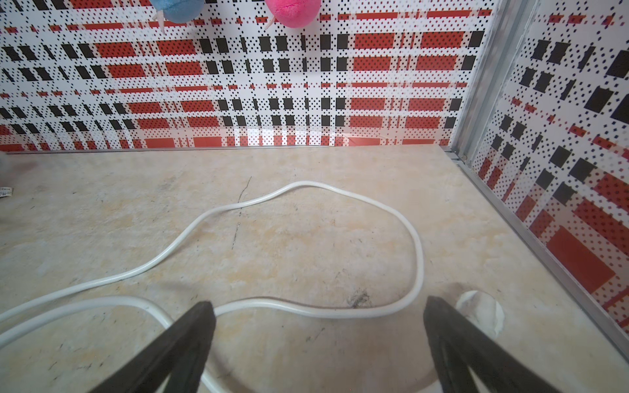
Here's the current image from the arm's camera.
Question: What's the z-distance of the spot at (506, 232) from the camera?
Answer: 27.2 centimetres.

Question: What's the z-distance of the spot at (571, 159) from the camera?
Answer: 27.9 centimetres.

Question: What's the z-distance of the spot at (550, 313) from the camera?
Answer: 19.9 centimetres.

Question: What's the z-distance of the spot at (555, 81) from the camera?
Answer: 29.8 centimetres.

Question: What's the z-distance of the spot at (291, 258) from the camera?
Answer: 25.1 centimetres.

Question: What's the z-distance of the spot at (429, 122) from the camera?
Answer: 45.6 centimetres.

